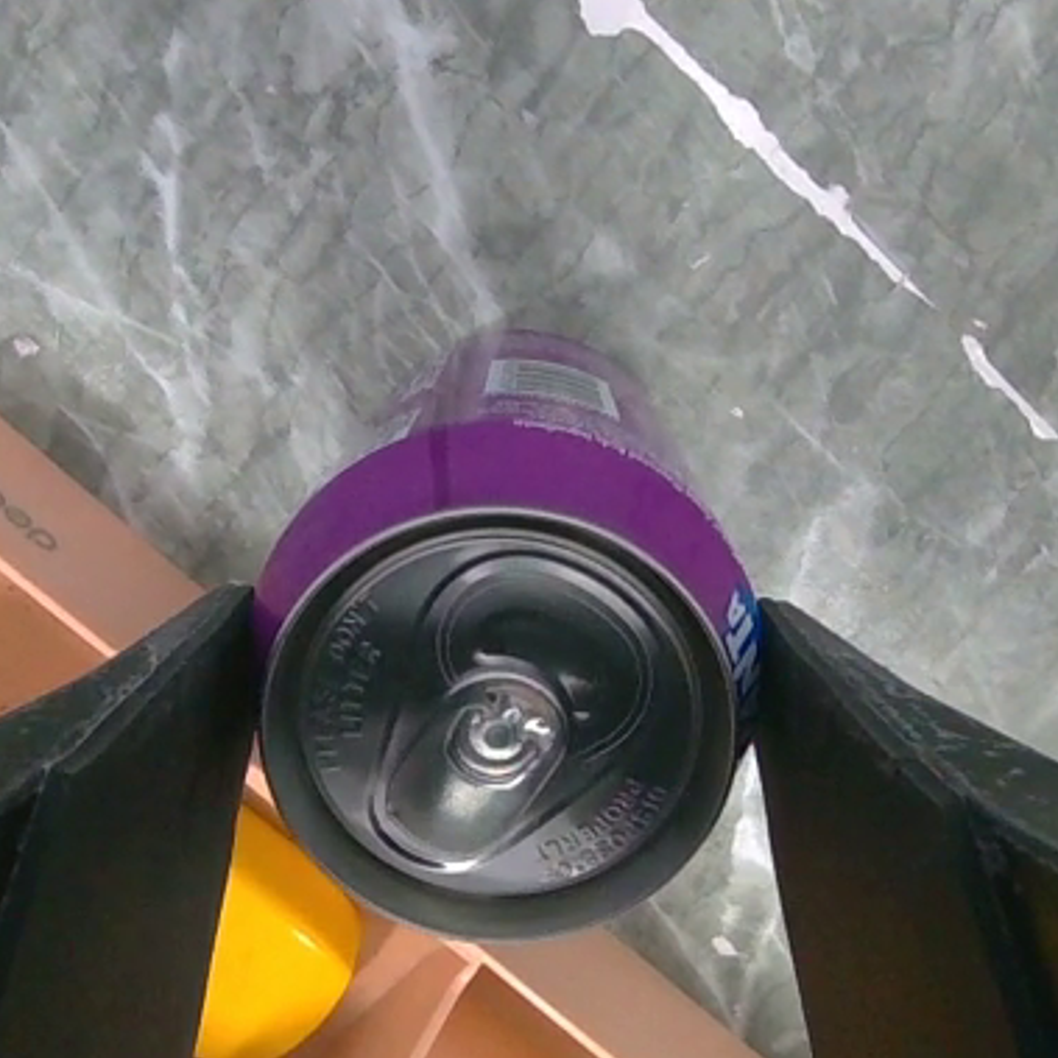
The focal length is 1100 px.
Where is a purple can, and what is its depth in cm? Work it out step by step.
Location: (506, 612)
Endpoints: (326, 487), (709, 828)
Span in pixels = sqrt((709 - 326)**2 + (828 - 487)**2) = 513 px
Physical span ~ 6.1 cm
Distance from the camera = focal length * physical span / span in pixels = 1100 * 6.1 / 513 = 13.1 cm
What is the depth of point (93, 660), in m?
0.241
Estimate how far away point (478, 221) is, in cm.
22.1
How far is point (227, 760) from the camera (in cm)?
12.6
